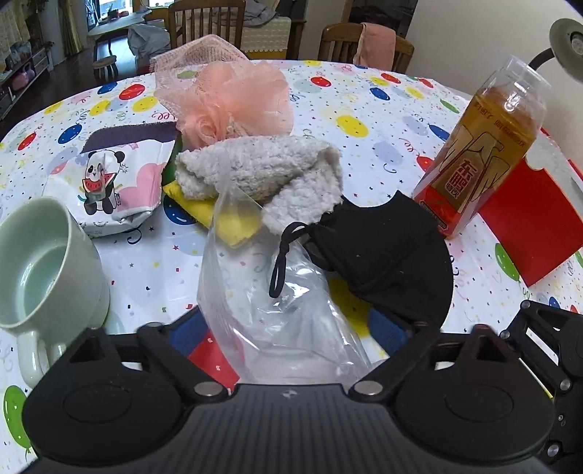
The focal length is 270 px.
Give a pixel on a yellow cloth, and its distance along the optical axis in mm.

233,218, 185 millimetres

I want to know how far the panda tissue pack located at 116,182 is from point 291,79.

Close to 336 millimetres.

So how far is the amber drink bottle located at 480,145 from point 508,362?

My estimate is 184 millimetres.

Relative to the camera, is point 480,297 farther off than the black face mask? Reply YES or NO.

YES

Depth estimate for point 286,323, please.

Estimated at 169 millimetres.

